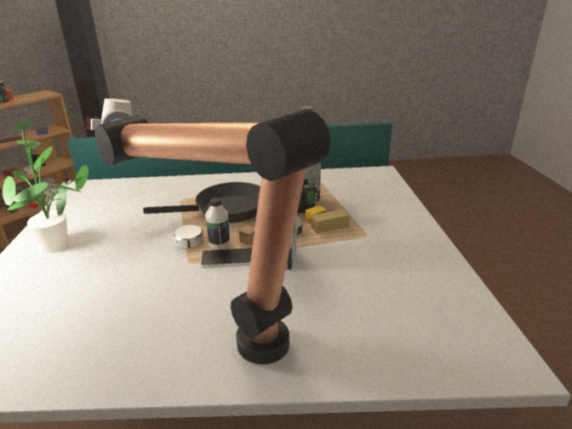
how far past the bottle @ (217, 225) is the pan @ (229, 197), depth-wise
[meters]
0.32 m

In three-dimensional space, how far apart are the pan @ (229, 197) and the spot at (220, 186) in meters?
0.05 m

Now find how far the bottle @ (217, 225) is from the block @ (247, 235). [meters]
0.09 m

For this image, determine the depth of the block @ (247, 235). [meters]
1.21 m

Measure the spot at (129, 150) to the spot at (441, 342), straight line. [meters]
0.72 m

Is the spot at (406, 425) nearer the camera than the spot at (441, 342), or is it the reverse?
the spot at (441, 342)

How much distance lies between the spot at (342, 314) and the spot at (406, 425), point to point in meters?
0.92 m

